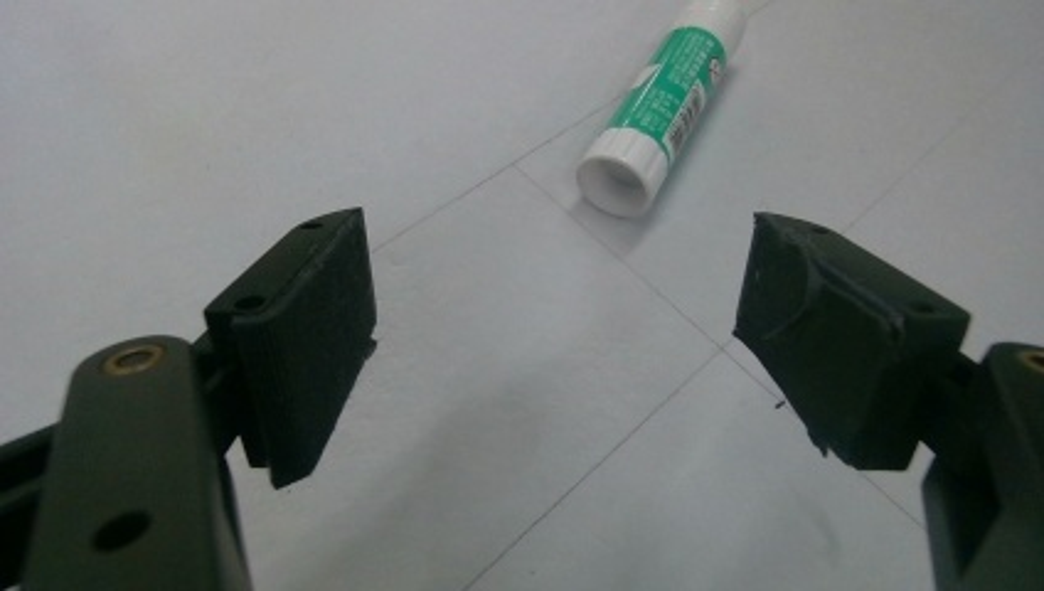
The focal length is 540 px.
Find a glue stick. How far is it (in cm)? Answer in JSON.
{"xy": [631, 153], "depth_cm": 15.6}
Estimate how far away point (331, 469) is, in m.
0.135
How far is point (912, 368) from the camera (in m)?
0.072
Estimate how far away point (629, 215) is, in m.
0.170
